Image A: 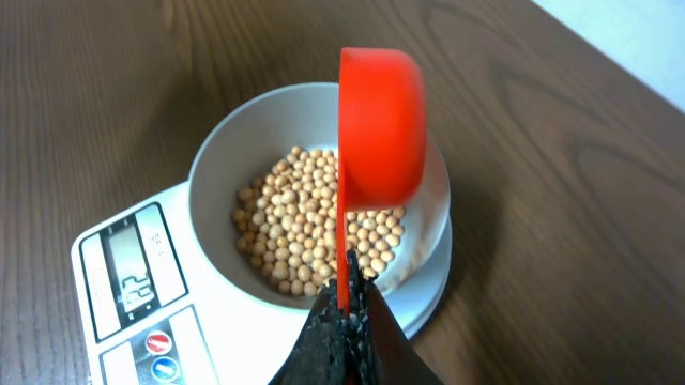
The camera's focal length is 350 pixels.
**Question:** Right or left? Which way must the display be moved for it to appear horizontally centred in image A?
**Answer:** Right.

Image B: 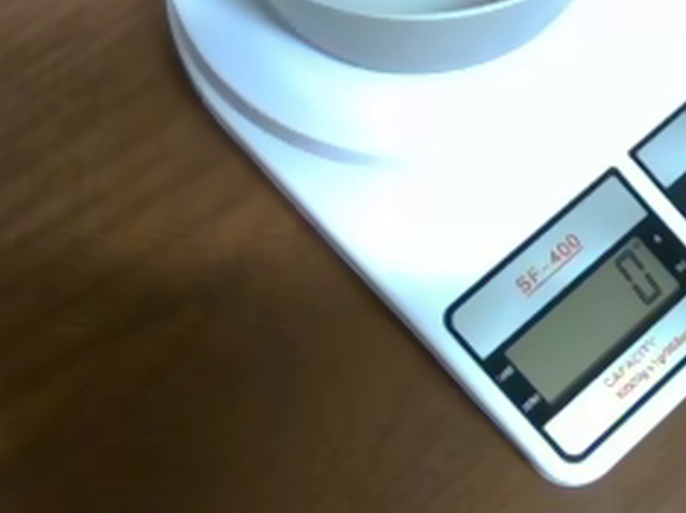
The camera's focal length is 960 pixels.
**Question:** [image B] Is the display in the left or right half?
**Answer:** Right.

